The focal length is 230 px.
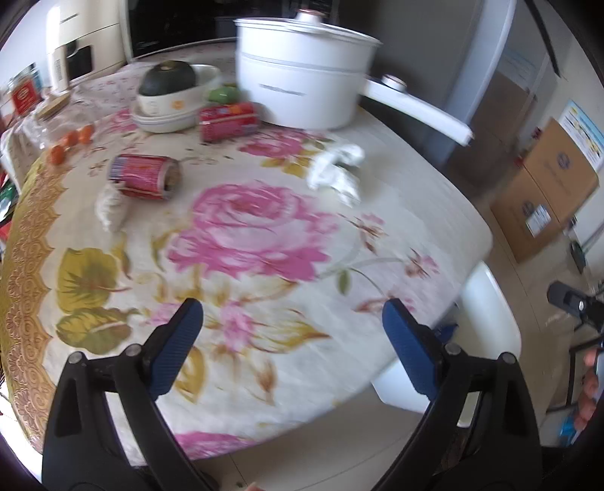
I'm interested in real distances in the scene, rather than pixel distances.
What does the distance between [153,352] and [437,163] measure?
588mm

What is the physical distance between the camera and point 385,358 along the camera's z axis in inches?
6.74

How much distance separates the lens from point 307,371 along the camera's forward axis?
0.16 m

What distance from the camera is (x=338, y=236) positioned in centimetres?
24.0

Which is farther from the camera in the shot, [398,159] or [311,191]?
[398,159]

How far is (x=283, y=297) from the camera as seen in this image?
0.646 ft

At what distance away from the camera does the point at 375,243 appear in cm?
23.9

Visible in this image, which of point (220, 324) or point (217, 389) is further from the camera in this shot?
point (220, 324)

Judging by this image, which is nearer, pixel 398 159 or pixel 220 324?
pixel 220 324

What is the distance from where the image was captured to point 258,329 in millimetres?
179

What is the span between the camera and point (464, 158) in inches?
18.25

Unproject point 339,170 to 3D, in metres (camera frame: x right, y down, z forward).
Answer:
(0.054, -0.076, 0.250)

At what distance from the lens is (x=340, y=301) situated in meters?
0.20

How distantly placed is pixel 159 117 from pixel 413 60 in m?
0.56

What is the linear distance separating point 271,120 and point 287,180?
12.2 cm

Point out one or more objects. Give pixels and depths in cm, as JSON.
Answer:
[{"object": "white pot", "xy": [302, 94], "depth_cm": 27.9}, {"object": "crumpled white paper wad", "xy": [338, 172], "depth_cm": 25.0}]

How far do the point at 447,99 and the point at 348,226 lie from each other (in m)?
0.41

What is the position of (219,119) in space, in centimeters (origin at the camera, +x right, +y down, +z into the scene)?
(-9.8, -16.2, 27.7)
